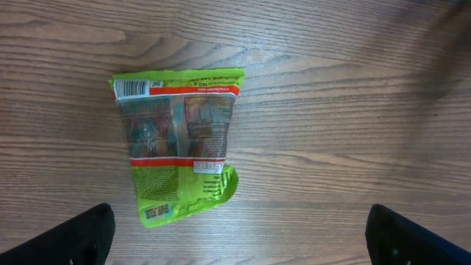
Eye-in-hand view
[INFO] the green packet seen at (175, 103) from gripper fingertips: 6.8 inches.
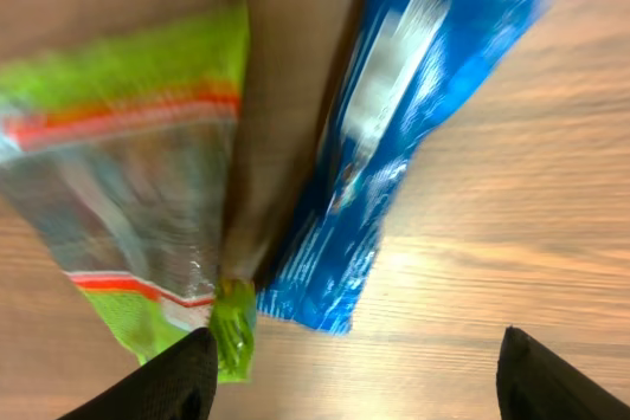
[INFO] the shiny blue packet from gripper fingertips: 3.7 inches.
